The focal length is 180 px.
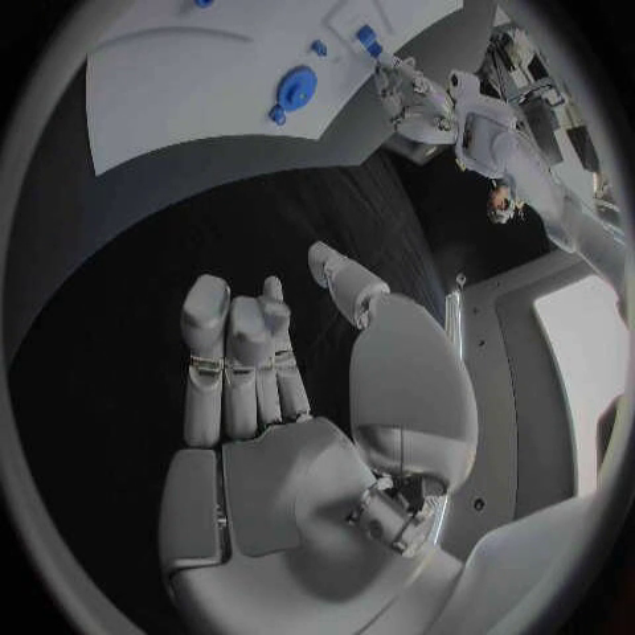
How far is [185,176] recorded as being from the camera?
18.4 centimetres

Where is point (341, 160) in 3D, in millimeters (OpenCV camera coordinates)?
(106, -443, 537)

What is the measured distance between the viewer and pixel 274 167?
1.105ft

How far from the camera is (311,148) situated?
0.357m

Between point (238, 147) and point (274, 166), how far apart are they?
133mm

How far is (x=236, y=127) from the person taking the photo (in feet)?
0.571

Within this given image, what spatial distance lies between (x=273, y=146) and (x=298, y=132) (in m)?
0.053

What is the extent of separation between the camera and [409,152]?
41.43 inches

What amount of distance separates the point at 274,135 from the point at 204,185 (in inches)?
5.34

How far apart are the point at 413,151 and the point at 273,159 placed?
140.6 cm

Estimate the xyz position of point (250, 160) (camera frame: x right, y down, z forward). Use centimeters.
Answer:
(-11.0, -22.4, 26.3)

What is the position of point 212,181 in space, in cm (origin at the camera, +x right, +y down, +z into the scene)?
(-16.6, -18.0, 23.8)

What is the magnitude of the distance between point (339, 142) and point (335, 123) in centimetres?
10.5

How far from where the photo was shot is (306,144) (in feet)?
1.077

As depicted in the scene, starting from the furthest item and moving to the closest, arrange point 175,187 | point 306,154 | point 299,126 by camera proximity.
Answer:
point 306,154 > point 299,126 > point 175,187

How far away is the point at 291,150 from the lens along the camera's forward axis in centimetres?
31.6

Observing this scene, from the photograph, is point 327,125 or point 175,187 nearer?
point 175,187

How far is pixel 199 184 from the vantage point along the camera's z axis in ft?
0.717

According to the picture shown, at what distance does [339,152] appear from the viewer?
469mm

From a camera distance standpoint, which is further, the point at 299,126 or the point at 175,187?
the point at 299,126

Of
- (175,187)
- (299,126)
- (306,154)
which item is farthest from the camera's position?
(306,154)

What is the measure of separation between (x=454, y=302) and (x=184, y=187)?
3.493 m
